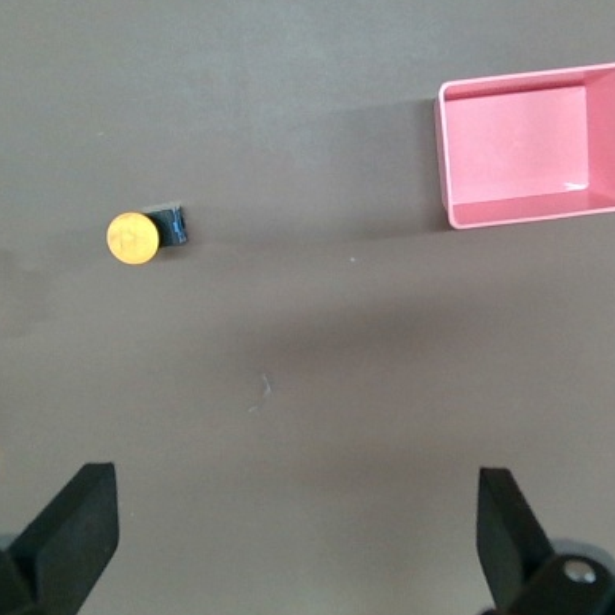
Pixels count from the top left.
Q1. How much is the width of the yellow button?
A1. ~3.8 cm

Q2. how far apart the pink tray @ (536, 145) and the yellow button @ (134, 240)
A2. ~33.5 cm

